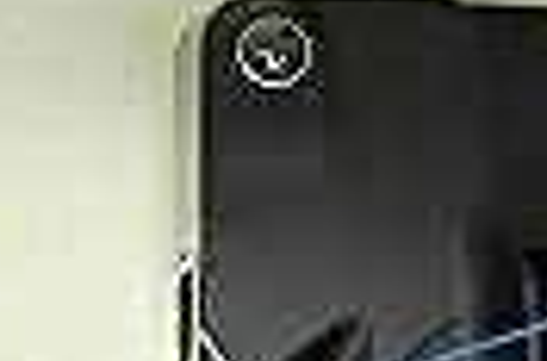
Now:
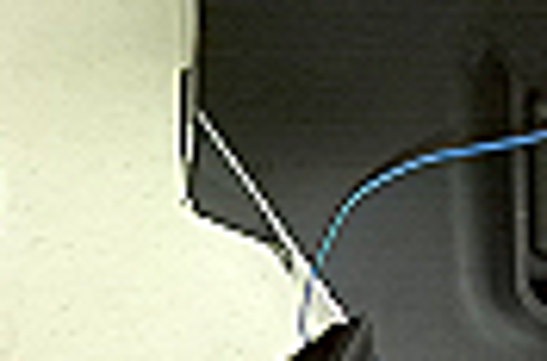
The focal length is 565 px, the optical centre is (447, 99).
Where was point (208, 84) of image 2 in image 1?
[210, 297]
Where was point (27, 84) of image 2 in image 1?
[9, 253]
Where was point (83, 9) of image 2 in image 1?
[71, 169]
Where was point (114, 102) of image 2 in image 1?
[101, 265]
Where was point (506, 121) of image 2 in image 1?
[521, 319]
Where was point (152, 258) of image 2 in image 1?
out of view
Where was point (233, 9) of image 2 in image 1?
[238, 215]
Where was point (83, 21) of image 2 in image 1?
[71, 182]
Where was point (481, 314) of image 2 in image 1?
out of view
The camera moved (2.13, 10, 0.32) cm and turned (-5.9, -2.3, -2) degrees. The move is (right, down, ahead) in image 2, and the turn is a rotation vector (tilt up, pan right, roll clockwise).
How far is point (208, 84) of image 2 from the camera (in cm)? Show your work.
Match in image 1: (210, 297)
Lens distortion: small
Without the rotation = (210, 297) rotated by (5.9, 2.3, 2) degrees = (237, 224)
Shift in y = 224 − 84 = 140 px
Pixels from centre = 224 − 99 = 125 px
Depth = (focal length × move down − pixels from centre × move ahead) ÷ shift = (565 × 10 − 125 × 0.32) ÷ 140 = (5650 − 40) ÷ 140 = 5610 ÷ 140 = 40.1 cm
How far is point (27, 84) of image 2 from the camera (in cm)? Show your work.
Match in image 1: (9, 253)
Lens distortion: small
Without the rotation = (9, 253) rotated by (5.9, 2.3, 2) degrees = (49, 174)
Shift in y = 174 − 84 = 90 px
Pixels from centre = 174 − 99 = 75 px
Depth = (focal length × move down − pixels from centre × move ahead) ÷ shift = (565 × 10 − 75 × 0.32) ÷ 90 = (5650 − 24) ÷ 90 = 5626 ÷ 90 = 62.5 cm
